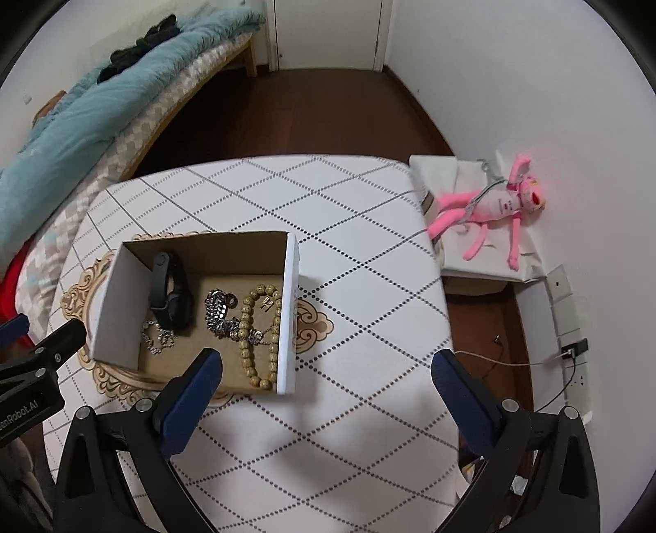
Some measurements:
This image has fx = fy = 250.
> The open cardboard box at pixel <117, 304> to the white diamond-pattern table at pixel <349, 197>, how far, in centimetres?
28.1 cm
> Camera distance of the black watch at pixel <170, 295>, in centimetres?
20.0 cm
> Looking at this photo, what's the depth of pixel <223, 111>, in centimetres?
116.7 cm
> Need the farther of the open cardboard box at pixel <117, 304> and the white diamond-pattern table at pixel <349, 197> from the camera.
The white diamond-pattern table
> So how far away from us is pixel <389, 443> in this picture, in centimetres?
18.1 cm
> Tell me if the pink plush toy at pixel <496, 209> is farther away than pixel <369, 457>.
Yep
